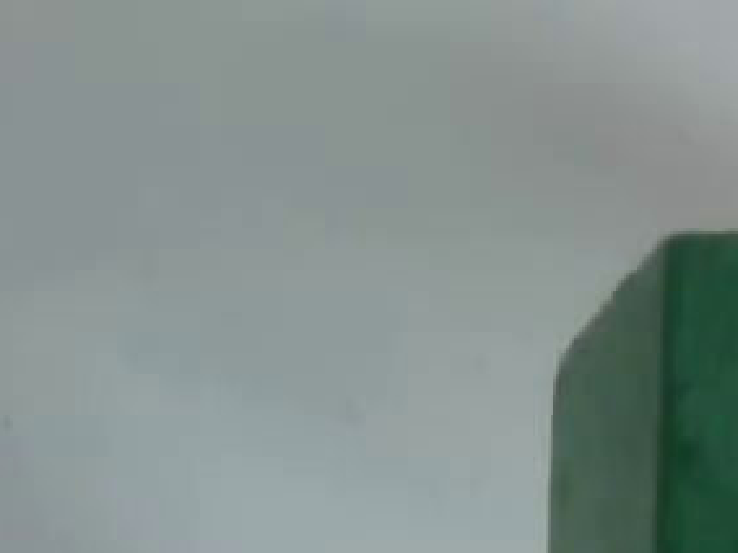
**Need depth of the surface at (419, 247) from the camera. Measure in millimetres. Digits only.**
347

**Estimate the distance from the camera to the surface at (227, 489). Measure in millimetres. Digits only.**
319

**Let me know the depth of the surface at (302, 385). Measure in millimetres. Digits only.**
331

